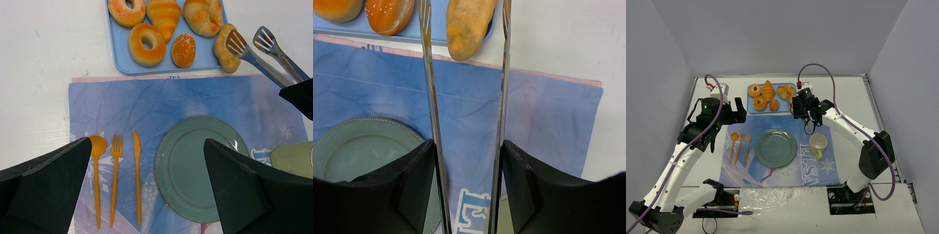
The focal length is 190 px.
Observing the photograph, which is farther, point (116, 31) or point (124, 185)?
point (116, 31)

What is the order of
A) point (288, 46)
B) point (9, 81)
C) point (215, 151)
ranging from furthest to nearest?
point (288, 46)
point (9, 81)
point (215, 151)

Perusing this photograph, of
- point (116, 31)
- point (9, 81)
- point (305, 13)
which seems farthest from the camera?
point (305, 13)

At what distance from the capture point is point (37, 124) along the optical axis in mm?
367

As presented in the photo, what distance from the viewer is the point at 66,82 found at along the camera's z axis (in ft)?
1.29

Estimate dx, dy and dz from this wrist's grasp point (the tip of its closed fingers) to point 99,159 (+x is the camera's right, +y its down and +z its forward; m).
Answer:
(-0.104, 0.061, 0.227)

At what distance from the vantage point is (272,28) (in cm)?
53.7

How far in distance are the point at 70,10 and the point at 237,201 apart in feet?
1.62

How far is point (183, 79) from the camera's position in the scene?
44.7 centimetres

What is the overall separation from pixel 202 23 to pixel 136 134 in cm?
30.4

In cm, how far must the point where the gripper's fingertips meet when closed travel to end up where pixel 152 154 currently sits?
25.6

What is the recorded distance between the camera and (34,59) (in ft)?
1.27

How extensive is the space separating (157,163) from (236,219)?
0.978 ft

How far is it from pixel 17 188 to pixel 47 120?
1.143 feet

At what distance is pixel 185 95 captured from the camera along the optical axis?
0.44 meters

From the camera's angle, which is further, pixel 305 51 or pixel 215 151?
pixel 305 51

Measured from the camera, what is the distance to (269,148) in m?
0.46

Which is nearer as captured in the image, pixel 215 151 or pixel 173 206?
pixel 215 151

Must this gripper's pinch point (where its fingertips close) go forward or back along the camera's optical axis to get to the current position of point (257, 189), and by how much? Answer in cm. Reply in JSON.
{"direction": "back", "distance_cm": 7.0}

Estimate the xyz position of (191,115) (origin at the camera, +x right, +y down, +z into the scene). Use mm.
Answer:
(83, -11, 432)

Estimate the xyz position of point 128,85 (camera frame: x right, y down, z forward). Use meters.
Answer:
(-0.056, -0.077, 0.417)

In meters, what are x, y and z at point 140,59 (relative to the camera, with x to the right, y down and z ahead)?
(-0.030, -0.130, 0.408)

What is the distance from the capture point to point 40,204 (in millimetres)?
80

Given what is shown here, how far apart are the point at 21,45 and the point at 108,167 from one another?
307 mm

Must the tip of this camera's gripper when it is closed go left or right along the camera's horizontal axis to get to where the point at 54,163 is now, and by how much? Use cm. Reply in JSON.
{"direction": "left", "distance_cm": 4.2}

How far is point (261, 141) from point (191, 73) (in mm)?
236

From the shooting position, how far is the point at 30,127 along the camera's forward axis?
1.194 ft
